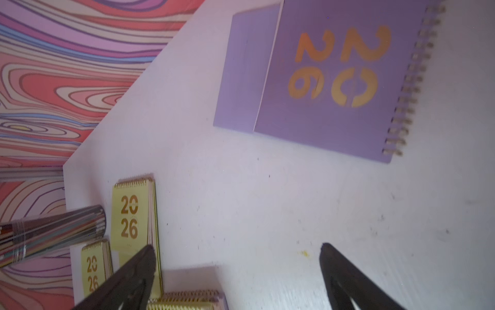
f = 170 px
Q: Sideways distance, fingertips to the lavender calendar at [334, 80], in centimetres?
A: right by 9.6 centimetres
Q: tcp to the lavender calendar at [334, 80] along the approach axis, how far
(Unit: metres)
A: 0.129 metres
